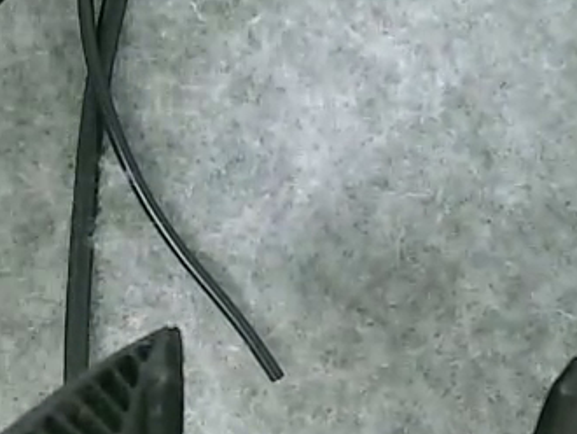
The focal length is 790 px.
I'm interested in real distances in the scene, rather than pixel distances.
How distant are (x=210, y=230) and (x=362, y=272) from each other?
38 millimetres

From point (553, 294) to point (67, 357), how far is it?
0.382ft

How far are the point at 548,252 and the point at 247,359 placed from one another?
7.7cm

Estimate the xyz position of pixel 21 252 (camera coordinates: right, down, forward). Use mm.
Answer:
(-61, 8, 179)

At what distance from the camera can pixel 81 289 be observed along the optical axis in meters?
0.178

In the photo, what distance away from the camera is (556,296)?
0.650 ft

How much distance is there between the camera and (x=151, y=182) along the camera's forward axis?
7.25 inches

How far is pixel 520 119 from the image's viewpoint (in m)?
0.199

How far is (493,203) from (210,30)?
3.14 inches

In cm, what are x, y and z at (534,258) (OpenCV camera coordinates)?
(5.9, 1.0, 19.8)

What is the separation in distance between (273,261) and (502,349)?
0.194ft

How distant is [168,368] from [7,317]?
79mm

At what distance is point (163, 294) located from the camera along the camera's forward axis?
184 millimetres

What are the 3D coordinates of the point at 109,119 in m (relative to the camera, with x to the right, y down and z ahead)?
(-0.040, -0.022, 0.176)

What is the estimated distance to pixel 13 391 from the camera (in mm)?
177

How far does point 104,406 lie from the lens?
0.104m

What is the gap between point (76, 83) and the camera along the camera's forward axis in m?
0.182

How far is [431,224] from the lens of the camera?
0.637 ft
